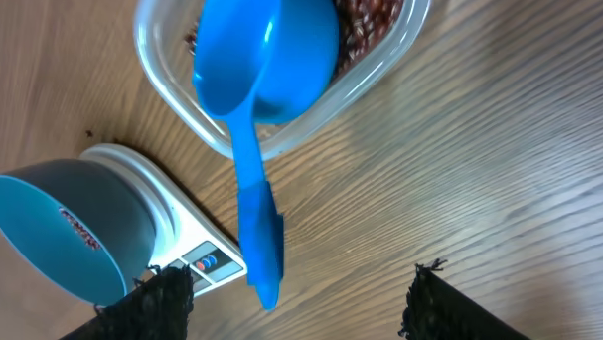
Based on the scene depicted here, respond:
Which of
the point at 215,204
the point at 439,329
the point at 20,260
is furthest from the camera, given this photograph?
the point at 20,260

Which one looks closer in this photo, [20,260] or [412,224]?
[412,224]

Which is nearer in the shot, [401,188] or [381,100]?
[381,100]

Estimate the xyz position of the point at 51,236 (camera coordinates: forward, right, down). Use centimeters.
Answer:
(37.0, -28.8, 7.6)

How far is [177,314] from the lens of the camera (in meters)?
0.084

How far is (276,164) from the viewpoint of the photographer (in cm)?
29.3

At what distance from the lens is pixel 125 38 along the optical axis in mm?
284

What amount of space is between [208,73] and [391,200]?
17.3 cm

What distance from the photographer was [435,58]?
0.665 ft

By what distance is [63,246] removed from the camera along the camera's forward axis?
1.233ft

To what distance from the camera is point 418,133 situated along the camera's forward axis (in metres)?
0.231

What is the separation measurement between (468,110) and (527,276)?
15.1 cm

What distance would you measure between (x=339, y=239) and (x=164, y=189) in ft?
0.612

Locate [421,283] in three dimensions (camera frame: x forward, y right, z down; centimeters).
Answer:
(8.8, 3.3, 3.1)

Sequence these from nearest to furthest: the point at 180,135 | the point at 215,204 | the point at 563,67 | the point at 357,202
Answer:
the point at 563,67 → the point at 357,202 → the point at 180,135 → the point at 215,204

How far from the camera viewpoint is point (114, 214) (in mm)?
288

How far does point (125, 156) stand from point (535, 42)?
0.355 metres

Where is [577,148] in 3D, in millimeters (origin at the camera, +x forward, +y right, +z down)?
(199, 174, -13)

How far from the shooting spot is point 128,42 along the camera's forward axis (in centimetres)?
28.5

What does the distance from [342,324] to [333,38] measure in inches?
13.01

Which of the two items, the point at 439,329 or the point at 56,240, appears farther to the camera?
the point at 56,240

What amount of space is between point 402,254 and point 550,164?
0.445 feet

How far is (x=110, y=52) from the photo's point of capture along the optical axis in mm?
298
